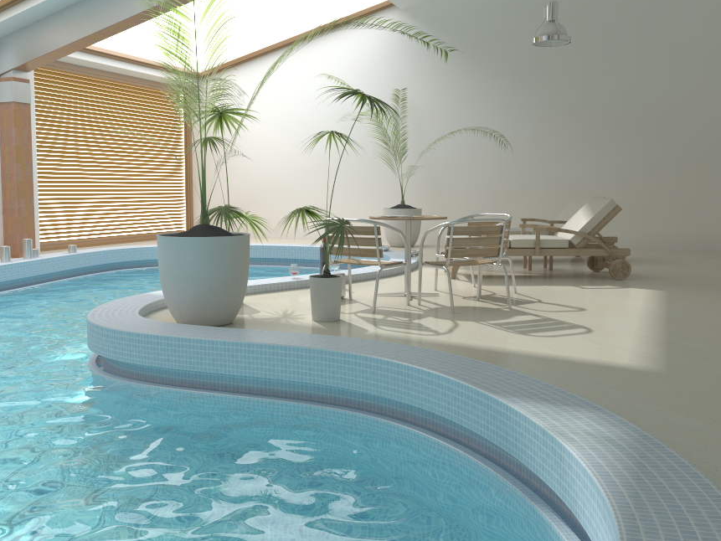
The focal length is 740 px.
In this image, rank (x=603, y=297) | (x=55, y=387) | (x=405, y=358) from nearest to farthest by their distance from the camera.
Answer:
(x=405, y=358) → (x=55, y=387) → (x=603, y=297)

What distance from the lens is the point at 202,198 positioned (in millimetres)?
5278

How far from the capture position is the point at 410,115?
13224mm

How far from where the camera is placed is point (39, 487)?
3.06m

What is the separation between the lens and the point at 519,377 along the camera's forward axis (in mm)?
3532

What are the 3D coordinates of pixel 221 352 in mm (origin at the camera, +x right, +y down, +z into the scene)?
(-824, 483, 4401)

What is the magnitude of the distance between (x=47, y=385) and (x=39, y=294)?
444 centimetres

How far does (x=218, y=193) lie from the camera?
587 inches

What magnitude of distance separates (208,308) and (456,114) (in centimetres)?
878

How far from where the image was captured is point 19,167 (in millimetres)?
10382

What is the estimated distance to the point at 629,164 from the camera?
39.1 ft

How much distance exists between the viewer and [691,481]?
2291 mm

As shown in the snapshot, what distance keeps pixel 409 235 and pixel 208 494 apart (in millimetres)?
4015

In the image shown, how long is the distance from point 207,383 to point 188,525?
189 cm

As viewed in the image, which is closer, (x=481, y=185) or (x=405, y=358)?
(x=405, y=358)

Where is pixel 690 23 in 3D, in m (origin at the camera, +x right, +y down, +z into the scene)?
(5.06, -3.80, 11.39)

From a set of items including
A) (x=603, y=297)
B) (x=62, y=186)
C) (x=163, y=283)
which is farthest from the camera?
(x=62, y=186)

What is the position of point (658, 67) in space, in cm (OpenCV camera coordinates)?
(466, -318, 1162)

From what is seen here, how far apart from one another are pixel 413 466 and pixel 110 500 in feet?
4.19

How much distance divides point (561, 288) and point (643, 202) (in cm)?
545

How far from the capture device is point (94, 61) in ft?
39.5

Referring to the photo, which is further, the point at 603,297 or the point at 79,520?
the point at 603,297

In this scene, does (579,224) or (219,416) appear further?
(579,224)
